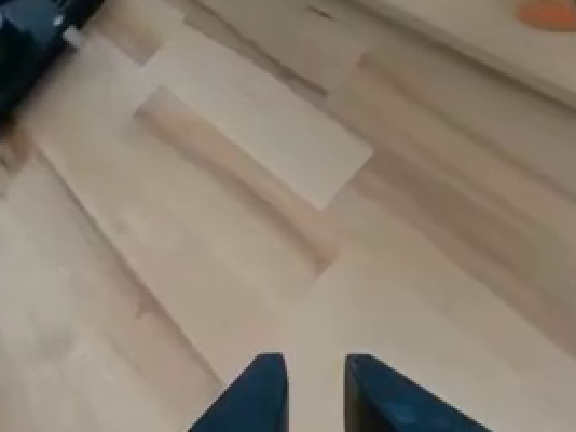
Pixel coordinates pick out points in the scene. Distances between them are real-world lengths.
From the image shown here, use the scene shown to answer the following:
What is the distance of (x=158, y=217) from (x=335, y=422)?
6.79 inches

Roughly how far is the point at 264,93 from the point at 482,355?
20.6 cm

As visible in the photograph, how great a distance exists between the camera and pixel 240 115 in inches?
16.41

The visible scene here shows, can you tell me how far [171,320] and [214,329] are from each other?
1.18 inches

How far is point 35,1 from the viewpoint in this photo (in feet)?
1.804

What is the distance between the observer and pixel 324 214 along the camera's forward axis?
352mm

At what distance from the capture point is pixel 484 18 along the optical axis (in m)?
0.304

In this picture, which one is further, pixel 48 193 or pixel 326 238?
pixel 48 193

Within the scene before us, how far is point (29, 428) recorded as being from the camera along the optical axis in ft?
1.251

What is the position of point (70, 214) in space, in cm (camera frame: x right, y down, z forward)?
(-14.3, 0.0, 45.4)

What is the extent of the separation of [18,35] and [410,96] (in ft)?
1.097

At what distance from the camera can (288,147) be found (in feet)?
1.266

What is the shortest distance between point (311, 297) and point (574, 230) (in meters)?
0.118

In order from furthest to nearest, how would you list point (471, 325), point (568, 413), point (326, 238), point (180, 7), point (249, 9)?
point (180, 7)
point (249, 9)
point (326, 238)
point (471, 325)
point (568, 413)

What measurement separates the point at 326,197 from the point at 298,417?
0.111m

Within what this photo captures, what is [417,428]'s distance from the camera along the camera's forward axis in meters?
0.078

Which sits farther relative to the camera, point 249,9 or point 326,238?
point 249,9

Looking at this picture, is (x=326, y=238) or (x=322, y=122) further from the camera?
(x=322, y=122)

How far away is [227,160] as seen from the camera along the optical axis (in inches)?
15.91

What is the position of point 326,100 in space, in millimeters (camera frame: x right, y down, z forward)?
(20, -62, 388)

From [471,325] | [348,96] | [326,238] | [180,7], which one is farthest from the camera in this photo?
[180,7]

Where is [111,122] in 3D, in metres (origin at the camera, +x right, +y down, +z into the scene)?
(-0.121, -0.063, 0.477)

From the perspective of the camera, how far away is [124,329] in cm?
38.2
